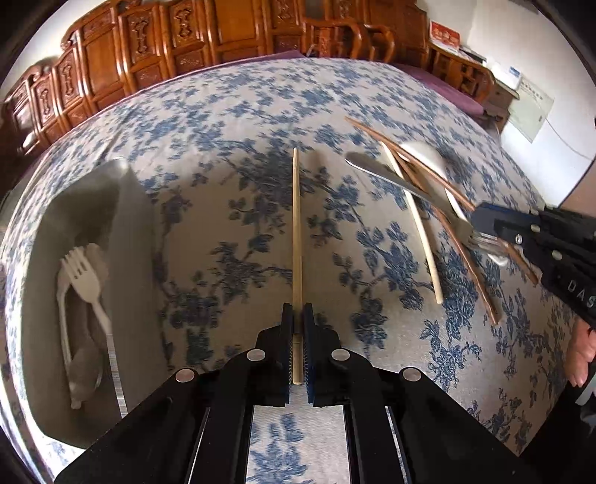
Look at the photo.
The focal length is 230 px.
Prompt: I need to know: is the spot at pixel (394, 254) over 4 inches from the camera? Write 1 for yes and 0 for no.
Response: 1

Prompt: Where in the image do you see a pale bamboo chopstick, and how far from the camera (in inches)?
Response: (297, 223), 6 inches

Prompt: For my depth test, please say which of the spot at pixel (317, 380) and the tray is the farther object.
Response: As for the spot at pixel (317, 380) and the tray, the farther away is the tray.

